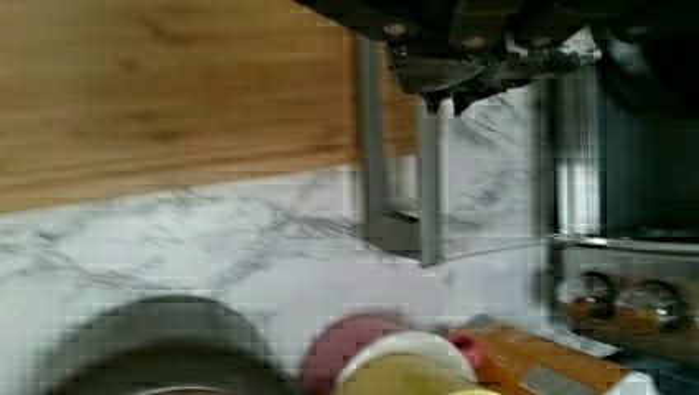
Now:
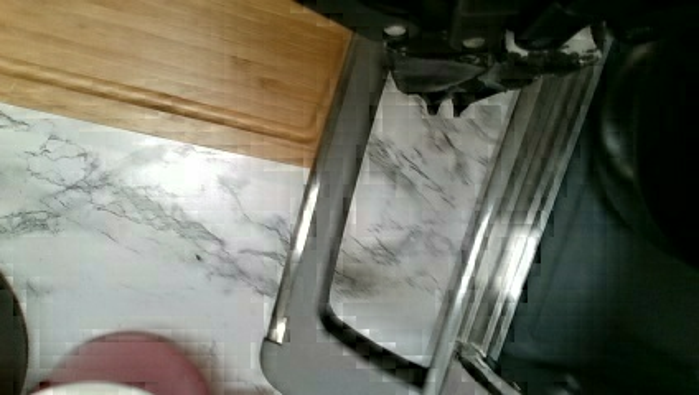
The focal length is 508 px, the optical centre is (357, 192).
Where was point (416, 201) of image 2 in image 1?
[495, 151]
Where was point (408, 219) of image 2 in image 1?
[494, 166]
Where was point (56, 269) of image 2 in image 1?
[276, 294]
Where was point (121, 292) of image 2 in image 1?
[325, 294]
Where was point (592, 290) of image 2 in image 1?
[636, 167]
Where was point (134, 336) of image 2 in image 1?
[348, 321]
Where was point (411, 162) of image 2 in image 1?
[482, 124]
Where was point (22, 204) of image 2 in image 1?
[236, 257]
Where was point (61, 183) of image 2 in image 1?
[259, 229]
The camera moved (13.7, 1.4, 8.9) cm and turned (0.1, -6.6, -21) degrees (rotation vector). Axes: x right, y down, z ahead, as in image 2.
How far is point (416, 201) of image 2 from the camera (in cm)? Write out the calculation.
In image 1: (495, 151)
Lens distortion: small
With the camera's turn undone = (495, 151) rotated by (-0.1, 6.6, 21) degrees = (565, 215)
Shift in x = 565 - 416 = 149 px
Pixels from centre = 565 - 357 = 208 px
Depth = (focal length * move right - pixels from centre * move ahead) / shift = (508 * 13.7 - 208 * 8.9) / 149 = (6959.6 - 1851.2) / 149 = 5108.4 / 149 = 34.3 cm
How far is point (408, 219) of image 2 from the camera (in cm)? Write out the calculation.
In image 1: (494, 166)
Lens distortion: small
With the camera's turn undone = (494, 166) rotated by (-0.1, 6.6, 21) degrees = (558, 230)
Shift in x = 558 - 408 = 150 px
Pixels from centre = 558 - 357 = 201 px
Depth = (focal length * move right - pixels from centre * move ahead) / shift = (508 * 13.7 - 201 * 8.9) / 150 = (6959.6 - 1788.9) / 150 = 5170.7 / 150 = 34.5 cm
